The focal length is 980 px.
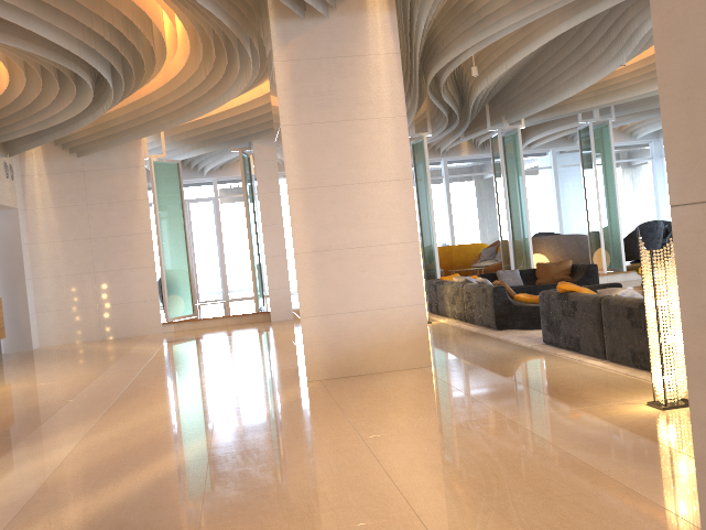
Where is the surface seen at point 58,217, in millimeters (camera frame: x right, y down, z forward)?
(-5569, -901, 18878)

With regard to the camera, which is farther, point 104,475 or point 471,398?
point 471,398

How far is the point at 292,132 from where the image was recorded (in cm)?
952

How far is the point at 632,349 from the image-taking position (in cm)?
797

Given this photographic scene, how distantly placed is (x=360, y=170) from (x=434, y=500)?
17.6 feet

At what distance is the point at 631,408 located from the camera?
21.0 ft

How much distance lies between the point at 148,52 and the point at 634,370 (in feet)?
27.4

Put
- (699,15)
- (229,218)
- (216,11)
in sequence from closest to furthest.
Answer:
(699,15) → (216,11) → (229,218)

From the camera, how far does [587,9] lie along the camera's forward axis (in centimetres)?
1059

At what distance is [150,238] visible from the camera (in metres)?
19.1

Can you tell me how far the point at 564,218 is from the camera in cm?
2770

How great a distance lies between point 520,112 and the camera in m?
19.2

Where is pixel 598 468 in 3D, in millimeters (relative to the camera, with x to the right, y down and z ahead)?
(1250, 1038, 4919)

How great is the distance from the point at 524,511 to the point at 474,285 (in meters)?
9.17

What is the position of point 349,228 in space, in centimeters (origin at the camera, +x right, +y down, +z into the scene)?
(-3, -36, 960)

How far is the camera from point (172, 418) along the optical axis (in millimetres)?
8184

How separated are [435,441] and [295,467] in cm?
90

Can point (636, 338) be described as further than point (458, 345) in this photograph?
No

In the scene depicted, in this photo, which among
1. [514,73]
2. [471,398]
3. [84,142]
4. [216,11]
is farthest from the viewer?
[84,142]

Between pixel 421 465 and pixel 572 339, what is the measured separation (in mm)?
4387

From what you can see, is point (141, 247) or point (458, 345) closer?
point (458, 345)

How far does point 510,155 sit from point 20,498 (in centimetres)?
1612

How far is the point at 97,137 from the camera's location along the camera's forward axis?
58.2ft
